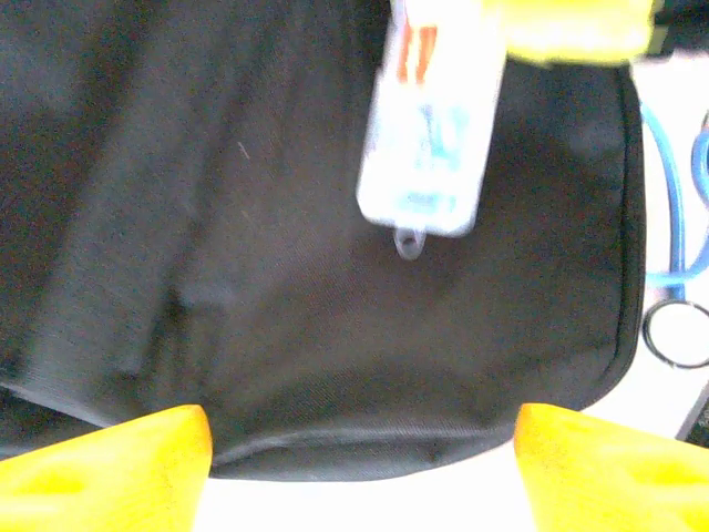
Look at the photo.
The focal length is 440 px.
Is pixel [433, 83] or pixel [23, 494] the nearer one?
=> pixel [23, 494]
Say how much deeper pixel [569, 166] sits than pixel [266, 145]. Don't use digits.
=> four centimetres
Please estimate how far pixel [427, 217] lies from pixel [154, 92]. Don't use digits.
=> eleven centimetres
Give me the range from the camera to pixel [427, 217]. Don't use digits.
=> fifteen centimetres
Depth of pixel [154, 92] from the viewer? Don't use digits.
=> fifteen centimetres
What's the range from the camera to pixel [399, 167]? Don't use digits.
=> fifteen centimetres
